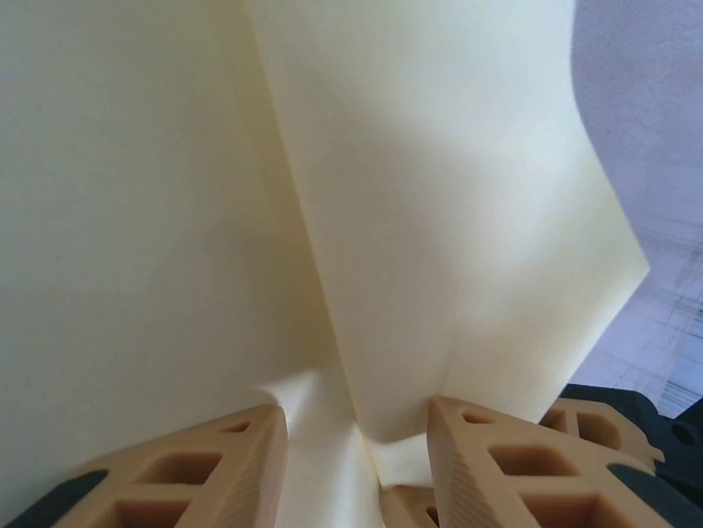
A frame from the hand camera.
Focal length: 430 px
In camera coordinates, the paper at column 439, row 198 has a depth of 95 mm.
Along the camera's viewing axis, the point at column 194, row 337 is 73 mm out.
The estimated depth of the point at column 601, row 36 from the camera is 132 mm.
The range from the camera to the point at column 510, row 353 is 113 mm.
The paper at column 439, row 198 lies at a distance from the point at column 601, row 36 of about 90 mm.
